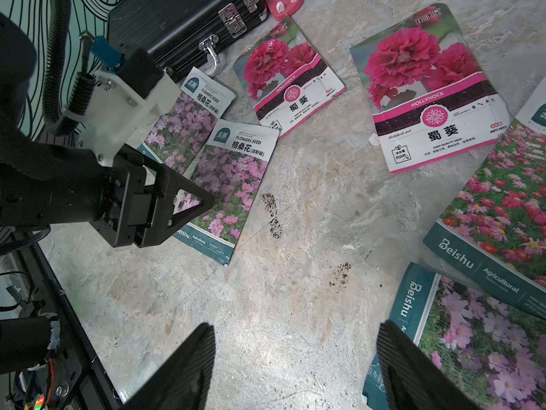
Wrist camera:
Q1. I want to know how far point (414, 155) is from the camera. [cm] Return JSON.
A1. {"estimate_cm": 21.9}

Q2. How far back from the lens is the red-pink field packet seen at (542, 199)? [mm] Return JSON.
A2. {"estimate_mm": 168}

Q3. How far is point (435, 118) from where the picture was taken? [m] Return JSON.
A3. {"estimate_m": 0.221}

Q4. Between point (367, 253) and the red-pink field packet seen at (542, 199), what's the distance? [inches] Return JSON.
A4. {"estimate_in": 5.6}

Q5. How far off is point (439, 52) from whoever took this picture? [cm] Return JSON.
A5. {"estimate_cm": 23.5}

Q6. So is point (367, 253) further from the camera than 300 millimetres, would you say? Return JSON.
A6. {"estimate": false}

